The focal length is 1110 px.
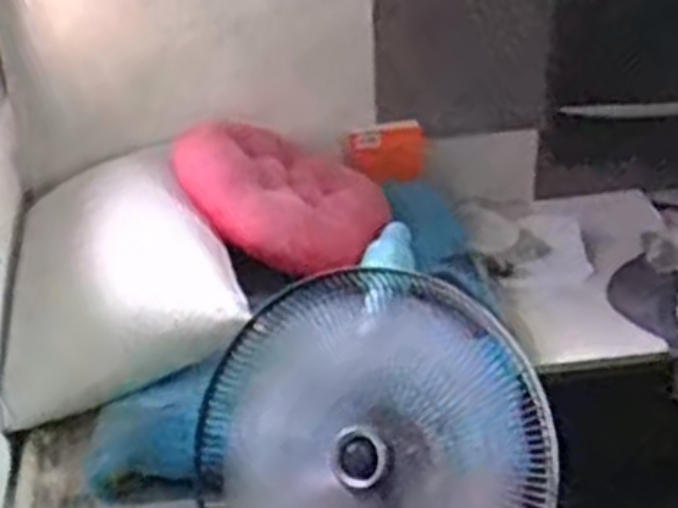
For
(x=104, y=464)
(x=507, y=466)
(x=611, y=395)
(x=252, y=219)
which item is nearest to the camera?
(x=507, y=466)

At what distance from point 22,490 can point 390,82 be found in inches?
36.69

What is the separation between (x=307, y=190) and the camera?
5.865 ft

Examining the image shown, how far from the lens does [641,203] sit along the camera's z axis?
6.342 feet

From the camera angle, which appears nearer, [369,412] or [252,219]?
[369,412]

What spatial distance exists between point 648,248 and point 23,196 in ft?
3.357

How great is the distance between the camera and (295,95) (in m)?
1.924

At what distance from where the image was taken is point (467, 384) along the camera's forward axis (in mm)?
1270

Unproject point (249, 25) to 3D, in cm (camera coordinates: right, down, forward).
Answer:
(-15.0, -38.6, 185.1)

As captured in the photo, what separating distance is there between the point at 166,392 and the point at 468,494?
1.411 ft

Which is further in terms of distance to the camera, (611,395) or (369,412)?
(611,395)

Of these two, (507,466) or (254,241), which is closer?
(507,466)

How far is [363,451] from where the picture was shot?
1.248 meters

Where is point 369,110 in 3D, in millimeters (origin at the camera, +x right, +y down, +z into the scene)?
(53, -252, 1941)

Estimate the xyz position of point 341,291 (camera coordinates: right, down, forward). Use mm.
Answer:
(3, 49, 1456)

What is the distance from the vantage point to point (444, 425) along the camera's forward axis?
1285 mm

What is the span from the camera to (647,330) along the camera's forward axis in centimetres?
163.5

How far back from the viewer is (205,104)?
1.888 metres

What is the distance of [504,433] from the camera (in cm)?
125.4

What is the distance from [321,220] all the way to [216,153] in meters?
0.186

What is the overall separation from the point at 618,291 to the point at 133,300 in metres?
0.744

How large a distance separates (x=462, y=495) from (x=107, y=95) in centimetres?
93.3

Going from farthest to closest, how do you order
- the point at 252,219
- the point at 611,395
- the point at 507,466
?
the point at 611,395 > the point at 252,219 > the point at 507,466
